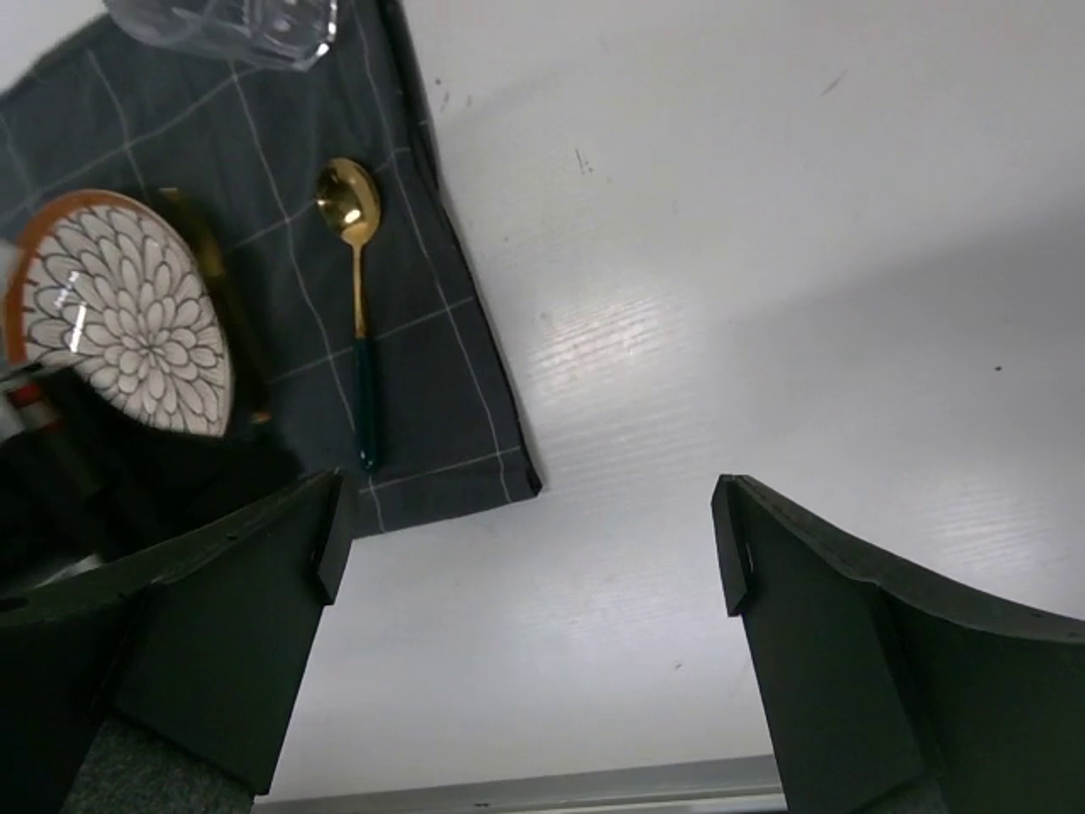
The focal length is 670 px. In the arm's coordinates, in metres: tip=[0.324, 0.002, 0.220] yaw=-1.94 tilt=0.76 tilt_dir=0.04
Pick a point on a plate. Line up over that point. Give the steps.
Plate: pixel (107, 295)
Going straight down, the gripper lands at: (694, 370)
Error right in the picture ≈ -0.405 m
Error up in the picture ≈ 0.035 m
Picture right, in the arm's axes = (cos(yaw), sin(yaw)) = (cos(-1.94), sin(-1.94)) = (-0.361, -0.933)
Picture up, in the arm's axes = (-sin(yaw), cos(yaw)) = (0.933, -0.361)
Move = error right × picture right + error up × picture up = -0.405 × (-0.361, -0.933) + 0.035 × (0.933, -0.361) = (0.179, 0.365) m
Target = tip + move = (0.324, 0.002) + (0.179, 0.365) = (0.503, 0.367) m
Distance to move = √(0.179² + 0.365²) = 0.407 m
Lined up before moving (within 0.02 m)? 0.407 ≥ 0.02, so no
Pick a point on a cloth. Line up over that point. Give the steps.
Cloth: pixel (119, 114)
Going straight down, the gripper lands at: (694, 370)
Error right in the picture ≈ -0.373 m
Error up in the picture ≈ 0.152 m
Picture right, in the arm's axes = (cos(yaw), sin(yaw)) = (cos(-1.94), sin(-1.94)) = (-0.361, -0.933)
Picture up, in the arm's axes = (-sin(yaw), cos(yaw)) = (0.933, -0.361)
Move = error right × picture right + error up × picture up = -0.373 × (-0.361, -0.933) + 0.152 × (0.933, -0.361) = (0.276, 0.293) m
Target = tip + move = (0.324, 0.002) + (0.276, 0.293) = (0.600, 0.295) m
Distance to move = √(0.276² + 0.293²) = 0.403 m
Lined up before moving (within 0.02 m)? 0.403 ≥ 0.02, so no
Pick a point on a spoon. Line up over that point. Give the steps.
Spoon: pixel (348, 202)
Going straight down, the gripper lands at: (694, 370)
Error right in the picture ≈ -0.196 m
Error up in the picture ≈ 0.089 m
Picture right, in the arm's axes = (cos(yaw), sin(yaw)) = (cos(-1.94), sin(-1.94)) = (-0.361, -0.933)
Picture up, in the arm's axes = (-sin(yaw), cos(yaw)) = (0.933, -0.361)
Move = error right × picture right + error up × picture up = -0.196 × (-0.361, -0.933) + 0.089 × (0.933, -0.361) = (0.154, 0.151) m
Target = tip + move = (0.324, 0.002) + (0.154, 0.151) = (0.478, 0.153) m
Distance to move = √(0.154² + 0.151²) = 0.216 m
Lined up before moving (within 0.02 m)? 0.216 ≥ 0.02, so no
